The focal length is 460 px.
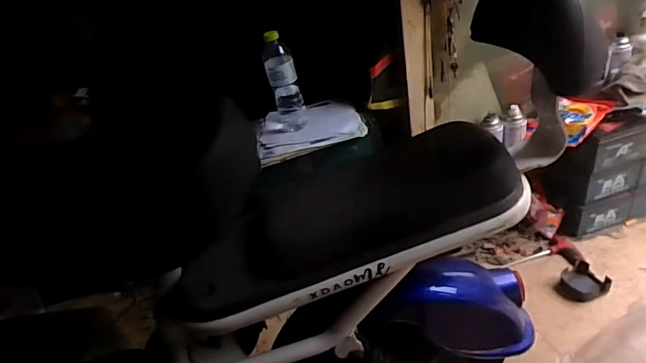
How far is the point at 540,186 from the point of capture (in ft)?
3.88

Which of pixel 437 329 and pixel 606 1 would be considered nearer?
pixel 437 329

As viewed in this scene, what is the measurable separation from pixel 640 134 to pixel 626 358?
0.56 m

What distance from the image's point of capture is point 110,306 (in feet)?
3.57

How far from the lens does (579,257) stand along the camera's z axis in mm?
1108

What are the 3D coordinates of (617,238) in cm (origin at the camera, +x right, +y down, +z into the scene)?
(74.1, 14.4, 115.3)

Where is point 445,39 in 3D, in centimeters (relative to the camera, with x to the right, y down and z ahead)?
(26.9, -31.2, 100.6)

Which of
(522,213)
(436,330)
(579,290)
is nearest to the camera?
(522,213)

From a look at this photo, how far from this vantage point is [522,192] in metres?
0.53

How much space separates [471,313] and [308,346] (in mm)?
270

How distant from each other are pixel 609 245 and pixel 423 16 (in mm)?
731

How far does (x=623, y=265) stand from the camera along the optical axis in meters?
1.08

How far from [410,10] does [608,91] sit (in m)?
0.54

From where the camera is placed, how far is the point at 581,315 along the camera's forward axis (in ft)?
3.29

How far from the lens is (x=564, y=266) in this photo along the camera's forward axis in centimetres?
108.1

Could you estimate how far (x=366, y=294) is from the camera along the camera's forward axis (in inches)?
21.18

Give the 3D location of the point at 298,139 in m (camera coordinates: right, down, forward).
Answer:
(-0.054, -0.092, 1.013)

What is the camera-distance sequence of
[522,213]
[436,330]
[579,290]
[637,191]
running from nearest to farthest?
1. [522,213]
2. [436,330]
3. [579,290]
4. [637,191]

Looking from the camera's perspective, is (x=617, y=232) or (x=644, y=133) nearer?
(x=644, y=133)

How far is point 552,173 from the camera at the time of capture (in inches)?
45.39

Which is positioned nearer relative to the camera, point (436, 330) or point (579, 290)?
point (436, 330)

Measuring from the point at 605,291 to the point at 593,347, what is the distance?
0.25 metres

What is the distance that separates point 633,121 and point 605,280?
0.37m
